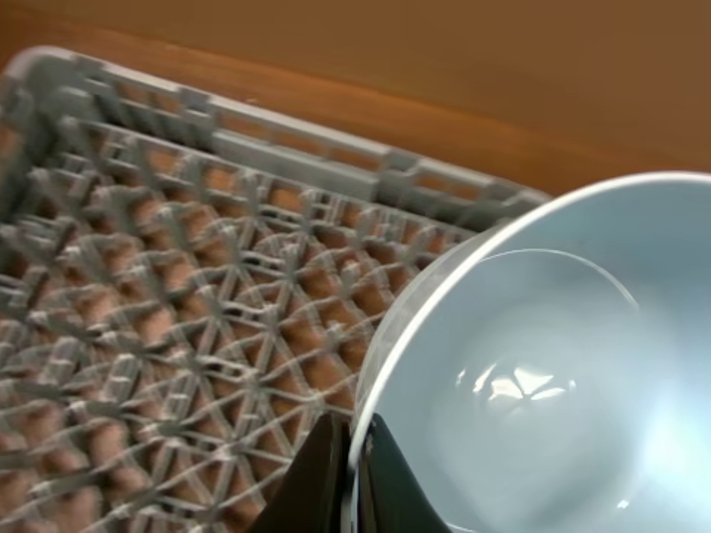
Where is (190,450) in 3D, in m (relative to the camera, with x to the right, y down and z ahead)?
(-0.137, 0.153, 0.395)

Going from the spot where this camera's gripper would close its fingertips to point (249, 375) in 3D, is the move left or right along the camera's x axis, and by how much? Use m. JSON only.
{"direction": "left", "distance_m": 0.092}

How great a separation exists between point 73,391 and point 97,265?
111 millimetres

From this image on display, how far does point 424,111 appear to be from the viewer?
56.3 cm

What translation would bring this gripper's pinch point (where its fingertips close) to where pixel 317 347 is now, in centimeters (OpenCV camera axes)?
(-3.4, 4.1, 35.3)

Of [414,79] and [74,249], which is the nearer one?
[74,249]

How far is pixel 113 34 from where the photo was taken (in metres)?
0.539

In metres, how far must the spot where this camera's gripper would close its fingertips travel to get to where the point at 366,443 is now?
0.018

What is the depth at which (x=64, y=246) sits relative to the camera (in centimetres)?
44.1

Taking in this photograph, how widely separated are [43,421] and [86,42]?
40.5 centimetres

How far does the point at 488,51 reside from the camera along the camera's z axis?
477 millimetres

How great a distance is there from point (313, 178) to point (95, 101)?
0.727ft

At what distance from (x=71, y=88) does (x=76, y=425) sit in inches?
12.02

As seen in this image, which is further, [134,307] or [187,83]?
[187,83]

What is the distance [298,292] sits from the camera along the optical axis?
18.02 inches

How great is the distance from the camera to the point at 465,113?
56.1 centimetres

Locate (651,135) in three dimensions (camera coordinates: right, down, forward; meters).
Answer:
(0.336, -0.149, 0.543)

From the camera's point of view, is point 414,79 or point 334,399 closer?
point 334,399

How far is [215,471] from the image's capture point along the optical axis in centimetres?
39.9

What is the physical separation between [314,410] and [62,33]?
19.54 inches

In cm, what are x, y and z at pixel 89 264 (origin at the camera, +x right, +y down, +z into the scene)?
(-24.0, -0.2, 43.2)

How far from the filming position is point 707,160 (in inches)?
22.31

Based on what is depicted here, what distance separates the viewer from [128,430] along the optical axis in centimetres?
39.8

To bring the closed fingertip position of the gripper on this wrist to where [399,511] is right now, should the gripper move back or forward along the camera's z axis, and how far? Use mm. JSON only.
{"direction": "back", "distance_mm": 37}

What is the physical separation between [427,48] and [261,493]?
17.59 inches
